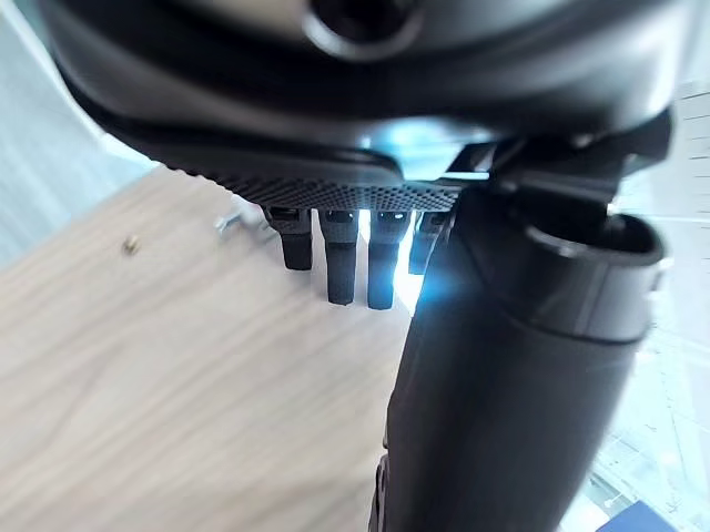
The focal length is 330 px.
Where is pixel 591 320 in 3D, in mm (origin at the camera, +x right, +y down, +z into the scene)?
(28, 5, 42)

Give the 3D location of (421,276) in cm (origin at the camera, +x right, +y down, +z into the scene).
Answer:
(2.7, -0.3, 17.3)

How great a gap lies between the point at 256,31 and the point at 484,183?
38 millimetres

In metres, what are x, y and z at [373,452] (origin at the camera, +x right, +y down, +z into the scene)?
(0.002, 0.095, 0.184)

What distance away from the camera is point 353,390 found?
0.595ft

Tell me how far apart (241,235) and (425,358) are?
13.8cm

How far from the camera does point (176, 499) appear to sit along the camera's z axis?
174 millimetres

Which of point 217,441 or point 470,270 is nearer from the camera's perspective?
point 470,270

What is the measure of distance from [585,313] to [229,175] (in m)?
0.062

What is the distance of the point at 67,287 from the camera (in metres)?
0.162

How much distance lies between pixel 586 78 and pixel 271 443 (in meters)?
0.195

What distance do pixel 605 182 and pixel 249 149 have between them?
5.2cm

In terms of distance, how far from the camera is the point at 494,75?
39mm

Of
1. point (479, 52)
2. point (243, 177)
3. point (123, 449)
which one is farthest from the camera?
point (123, 449)

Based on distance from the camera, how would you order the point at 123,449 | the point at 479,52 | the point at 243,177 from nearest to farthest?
the point at 479,52 → the point at 243,177 → the point at 123,449

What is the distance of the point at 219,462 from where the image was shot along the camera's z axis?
0.576 ft

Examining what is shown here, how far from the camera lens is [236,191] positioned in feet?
0.251

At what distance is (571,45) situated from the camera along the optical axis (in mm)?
36

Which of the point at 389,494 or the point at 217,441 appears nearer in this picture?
the point at 389,494

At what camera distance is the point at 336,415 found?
7.14 inches

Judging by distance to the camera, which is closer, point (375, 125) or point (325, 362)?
point (375, 125)

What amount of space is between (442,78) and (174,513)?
8.96 inches

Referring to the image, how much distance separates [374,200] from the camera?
0.258ft
